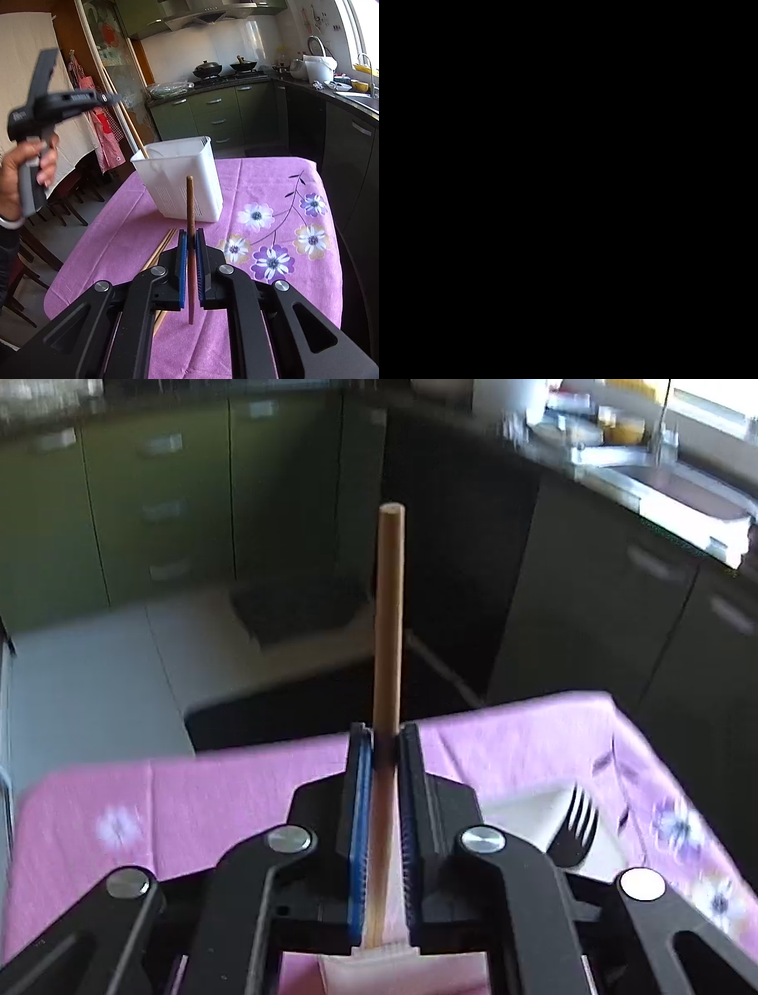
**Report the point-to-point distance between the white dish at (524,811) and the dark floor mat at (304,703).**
About 129.9 cm.

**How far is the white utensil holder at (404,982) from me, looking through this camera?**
Roughly 23.4 cm from the viewpoint.

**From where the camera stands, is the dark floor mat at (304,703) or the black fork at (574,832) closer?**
Closer: the black fork

